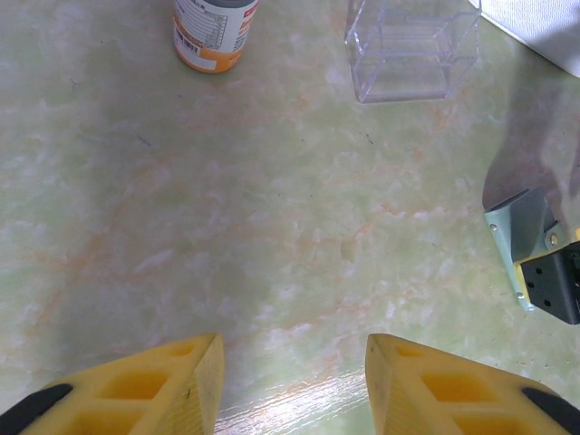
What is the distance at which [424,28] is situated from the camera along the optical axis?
1.175 feet

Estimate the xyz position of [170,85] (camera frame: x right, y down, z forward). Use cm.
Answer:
(-9.2, -10.1, 27.3)

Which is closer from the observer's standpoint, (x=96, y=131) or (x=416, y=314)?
(x=96, y=131)

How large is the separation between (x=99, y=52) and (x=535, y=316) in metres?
0.463

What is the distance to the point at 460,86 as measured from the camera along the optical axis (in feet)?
1.199

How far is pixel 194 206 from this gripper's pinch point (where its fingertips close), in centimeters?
19.2

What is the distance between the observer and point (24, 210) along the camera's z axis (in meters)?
0.233

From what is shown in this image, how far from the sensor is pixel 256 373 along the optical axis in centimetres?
26.9

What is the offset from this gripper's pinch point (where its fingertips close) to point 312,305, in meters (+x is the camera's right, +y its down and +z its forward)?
(0.017, 0.042, 0.193)

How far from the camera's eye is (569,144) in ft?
1.341

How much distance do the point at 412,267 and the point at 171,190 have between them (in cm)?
21.8

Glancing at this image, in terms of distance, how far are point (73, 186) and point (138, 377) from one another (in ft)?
0.708

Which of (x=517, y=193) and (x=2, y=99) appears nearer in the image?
(x=2, y=99)

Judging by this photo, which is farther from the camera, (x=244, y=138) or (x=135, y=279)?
(x=244, y=138)

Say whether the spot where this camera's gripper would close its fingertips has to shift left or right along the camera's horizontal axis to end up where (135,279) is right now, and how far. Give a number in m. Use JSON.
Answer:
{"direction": "left", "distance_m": 0.110}

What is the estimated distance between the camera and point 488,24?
0.389m

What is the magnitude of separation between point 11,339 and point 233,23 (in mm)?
243

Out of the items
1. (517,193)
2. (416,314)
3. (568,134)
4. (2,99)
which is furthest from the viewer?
(568,134)

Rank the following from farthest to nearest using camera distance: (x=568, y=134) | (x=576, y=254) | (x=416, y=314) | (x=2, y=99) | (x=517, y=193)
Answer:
(x=568, y=134), (x=517, y=193), (x=416, y=314), (x=576, y=254), (x=2, y=99)

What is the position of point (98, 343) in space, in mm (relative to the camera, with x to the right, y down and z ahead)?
(-129, 85, 238)

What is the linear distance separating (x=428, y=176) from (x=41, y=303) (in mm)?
328

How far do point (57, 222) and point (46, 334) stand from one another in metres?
0.074

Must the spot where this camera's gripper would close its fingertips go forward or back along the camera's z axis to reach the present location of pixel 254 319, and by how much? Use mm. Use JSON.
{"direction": "forward", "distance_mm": 178}

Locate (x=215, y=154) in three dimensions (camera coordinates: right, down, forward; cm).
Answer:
(-5.8, -4.9, 27.8)

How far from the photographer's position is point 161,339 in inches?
9.87

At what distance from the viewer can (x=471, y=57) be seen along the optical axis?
0.374 meters

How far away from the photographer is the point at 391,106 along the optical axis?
0.335m
